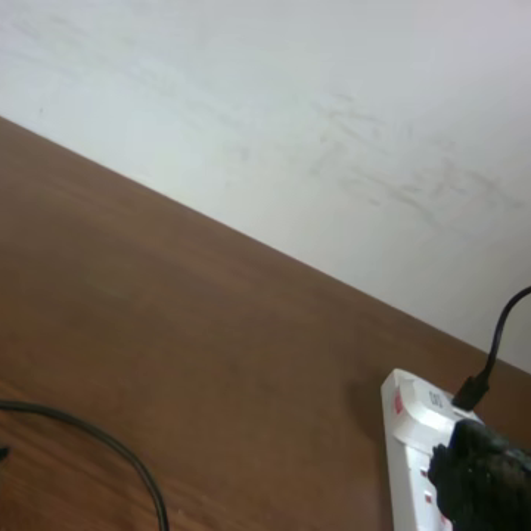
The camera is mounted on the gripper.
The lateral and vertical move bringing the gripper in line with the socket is 14.4 cm to the right and 19.9 cm down.
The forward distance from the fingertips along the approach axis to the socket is 19.7 cm.
